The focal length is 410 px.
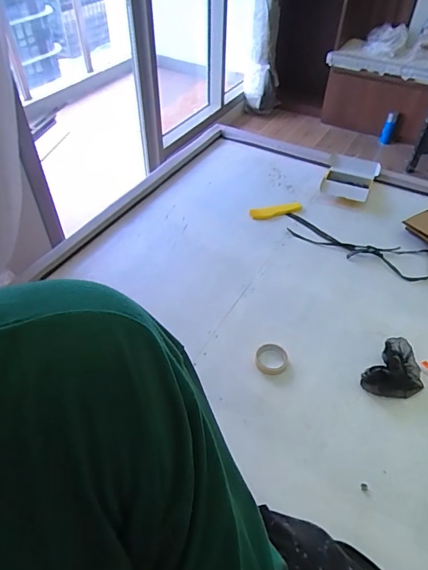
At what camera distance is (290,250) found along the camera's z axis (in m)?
1.48

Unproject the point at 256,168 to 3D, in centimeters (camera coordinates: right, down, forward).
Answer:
(19.4, -53.4, 185.6)

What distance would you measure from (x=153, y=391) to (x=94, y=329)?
4.4cm

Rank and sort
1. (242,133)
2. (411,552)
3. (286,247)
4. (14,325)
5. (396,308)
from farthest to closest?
(242,133) → (286,247) → (396,308) → (411,552) → (14,325)

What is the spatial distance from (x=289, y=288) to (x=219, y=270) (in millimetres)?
246

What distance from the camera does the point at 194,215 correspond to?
5.203 ft

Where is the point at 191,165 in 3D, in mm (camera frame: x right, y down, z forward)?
(-104, -549, 1872)

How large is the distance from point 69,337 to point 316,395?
96.2cm

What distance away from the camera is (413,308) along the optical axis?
50.12 inches

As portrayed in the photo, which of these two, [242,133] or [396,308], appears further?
[242,133]

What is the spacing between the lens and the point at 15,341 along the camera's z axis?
183 millimetres

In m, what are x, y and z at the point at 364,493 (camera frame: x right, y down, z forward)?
(0.335, 0.465, 0.907)

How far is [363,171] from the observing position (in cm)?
175.8

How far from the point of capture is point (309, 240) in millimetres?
1509

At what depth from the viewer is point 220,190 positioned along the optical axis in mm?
1740

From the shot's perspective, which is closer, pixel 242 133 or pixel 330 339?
pixel 330 339

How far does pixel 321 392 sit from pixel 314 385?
0.088 feet

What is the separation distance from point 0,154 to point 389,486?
1543 mm

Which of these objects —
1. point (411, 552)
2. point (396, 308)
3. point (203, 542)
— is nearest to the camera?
point (203, 542)

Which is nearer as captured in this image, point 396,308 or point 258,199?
point 396,308

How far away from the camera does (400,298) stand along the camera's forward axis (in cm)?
129.6

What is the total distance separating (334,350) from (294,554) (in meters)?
0.63

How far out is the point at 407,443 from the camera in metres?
0.98
